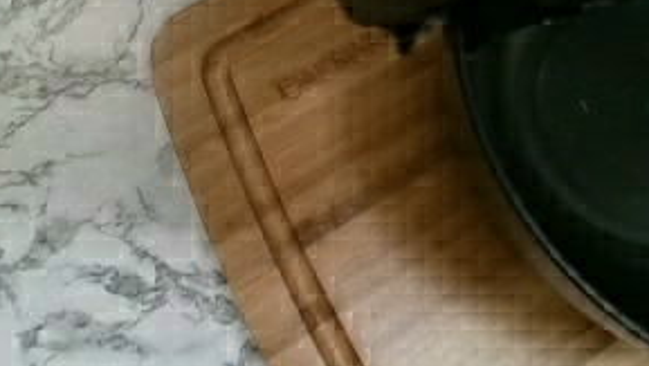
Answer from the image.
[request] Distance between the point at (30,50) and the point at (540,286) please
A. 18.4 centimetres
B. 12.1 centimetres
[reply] A
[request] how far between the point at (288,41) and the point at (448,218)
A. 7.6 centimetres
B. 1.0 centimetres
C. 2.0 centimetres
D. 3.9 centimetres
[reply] A
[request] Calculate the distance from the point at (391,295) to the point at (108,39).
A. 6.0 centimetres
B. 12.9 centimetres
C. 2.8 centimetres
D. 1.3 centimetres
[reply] B
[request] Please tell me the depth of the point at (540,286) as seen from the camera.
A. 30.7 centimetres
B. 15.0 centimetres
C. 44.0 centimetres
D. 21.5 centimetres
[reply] D
